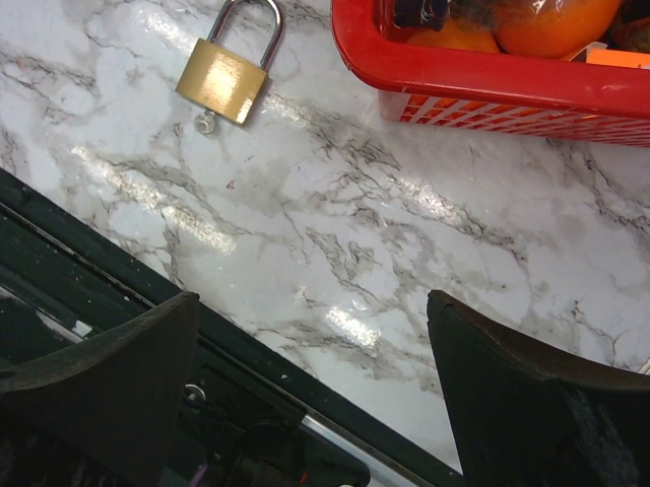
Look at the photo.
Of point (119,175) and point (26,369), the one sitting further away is point (119,175).
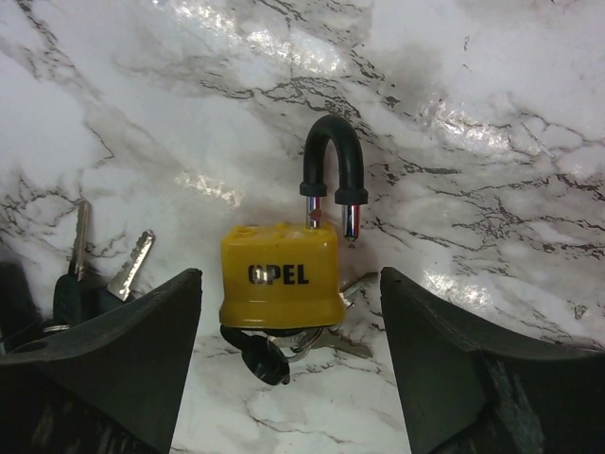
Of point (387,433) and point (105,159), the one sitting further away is point (387,433).
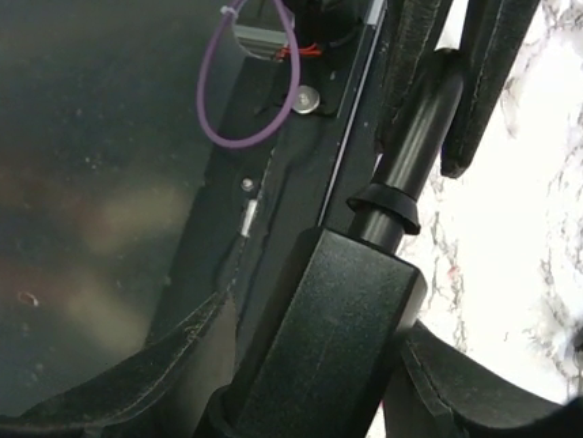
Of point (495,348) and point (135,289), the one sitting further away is point (135,289).
